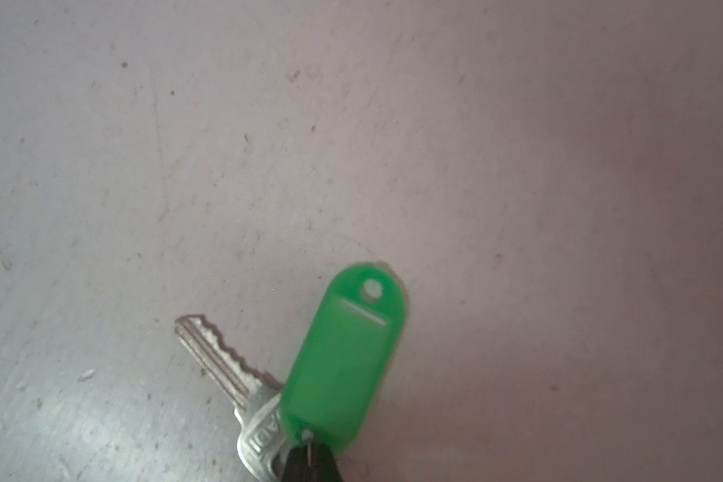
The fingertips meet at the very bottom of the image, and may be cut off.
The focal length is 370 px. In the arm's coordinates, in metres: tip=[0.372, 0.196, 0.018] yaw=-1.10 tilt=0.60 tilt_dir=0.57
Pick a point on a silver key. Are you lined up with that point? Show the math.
Silver key: at (264, 446)
Spot straight below the gripper: (311, 454)
Error right in the picture ~ -0.013 m
Error up in the picture ~ 0.002 m
Picture right, in the arm's axes = (cos(yaw), sin(yaw)) = (cos(-1.10), sin(-1.10)) = (0.454, -0.891)
Picture up, in the arm's axes = (-sin(yaw), cos(yaw)) = (0.891, 0.454)
Move = error right * picture right + error up * picture up = -0.013 * (0.454, -0.891) + 0.002 * (0.891, 0.454) = (-0.004, 0.012) m
Target = tip + move = (0.372, 0.196) + (-0.004, 0.012) = (0.368, 0.208) m
Distance to move = sqrt((-0.004)**2 + 0.012**2) = 0.013 m
Lined up (within 0.02 m)? 0.013 < 0.02, so yes
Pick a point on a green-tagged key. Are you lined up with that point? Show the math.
Green-tagged key: at (356, 326)
Spot straight below the gripper: (311, 454)
Error right in the picture ~ 0.011 m
Error up in the picture ~ 0.033 m
Picture right, in the arm's axes = (cos(yaw), sin(yaw)) = (cos(-1.10), sin(-1.10)) = (0.454, -0.891)
Picture up, in the arm's axes = (-sin(yaw), cos(yaw)) = (0.891, 0.454)
Move = error right * picture right + error up * picture up = 0.011 * (0.454, -0.891) + 0.033 * (0.891, 0.454) = (0.034, 0.005) m
Target = tip + move = (0.372, 0.196) + (0.034, 0.005) = (0.406, 0.201) m
Distance to move = sqrt(0.034**2 + 0.005**2) = 0.034 m
Lined up (within 0.02 m)? 0.034 >= 0.02, so no
